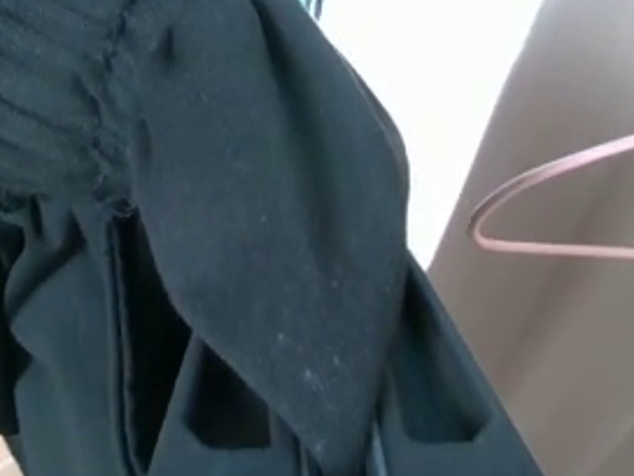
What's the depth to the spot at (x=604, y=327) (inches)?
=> 32.5
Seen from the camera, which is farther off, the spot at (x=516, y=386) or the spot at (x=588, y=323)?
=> spot at (x=516, y=386)
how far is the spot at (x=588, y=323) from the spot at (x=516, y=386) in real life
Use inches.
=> 7.1
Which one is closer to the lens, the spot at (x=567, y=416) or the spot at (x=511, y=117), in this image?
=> spot at (x=511, y=117)
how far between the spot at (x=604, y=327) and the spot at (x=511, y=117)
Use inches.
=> 9.6
